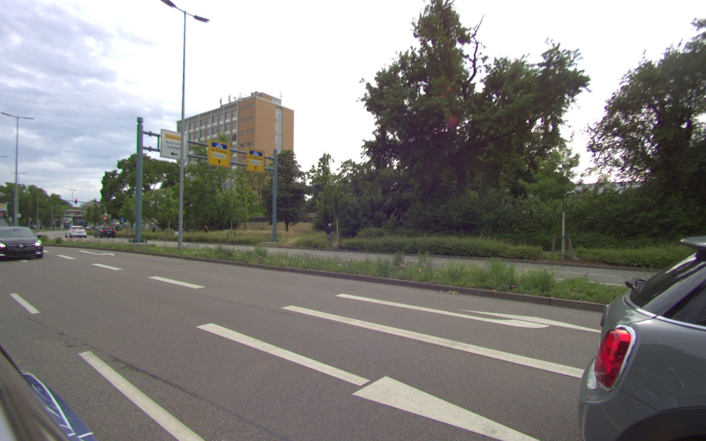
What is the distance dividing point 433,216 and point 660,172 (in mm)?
13378

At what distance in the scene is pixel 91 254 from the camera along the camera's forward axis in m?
19.2

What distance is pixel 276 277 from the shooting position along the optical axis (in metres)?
10.3

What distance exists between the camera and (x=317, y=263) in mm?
12191

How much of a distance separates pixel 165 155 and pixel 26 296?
1707 cm

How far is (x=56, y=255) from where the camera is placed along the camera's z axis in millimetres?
19053

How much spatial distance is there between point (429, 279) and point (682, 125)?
20350mm

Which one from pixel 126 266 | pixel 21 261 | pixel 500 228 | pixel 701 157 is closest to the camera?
pixel 126 266

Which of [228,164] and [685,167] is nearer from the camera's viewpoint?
[685,167]

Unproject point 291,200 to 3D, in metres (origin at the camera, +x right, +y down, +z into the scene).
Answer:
(-8.01, -2.53, 47.67)

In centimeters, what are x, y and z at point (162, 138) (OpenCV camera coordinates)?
(-1197, -500, 2307)

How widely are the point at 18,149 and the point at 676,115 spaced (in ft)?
178

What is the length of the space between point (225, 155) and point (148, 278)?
57.8ft

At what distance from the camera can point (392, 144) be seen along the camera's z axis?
31.9m

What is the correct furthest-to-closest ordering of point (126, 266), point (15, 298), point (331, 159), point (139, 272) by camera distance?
point (331, 159) > point (126, 266) > point (139, 272) > point (15, 298)

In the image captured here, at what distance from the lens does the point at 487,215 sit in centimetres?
2517

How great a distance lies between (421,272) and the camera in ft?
31.0

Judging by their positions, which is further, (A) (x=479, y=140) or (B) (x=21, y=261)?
(A) (x=479, y=140)

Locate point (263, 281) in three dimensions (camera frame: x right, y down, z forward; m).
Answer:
(-2.32, 1.54, 9.59)

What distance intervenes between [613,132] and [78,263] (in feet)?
90.7

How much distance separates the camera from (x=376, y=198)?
3955 centimetres

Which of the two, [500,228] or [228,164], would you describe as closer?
[500,228]

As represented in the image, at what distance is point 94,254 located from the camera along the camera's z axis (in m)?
19.2
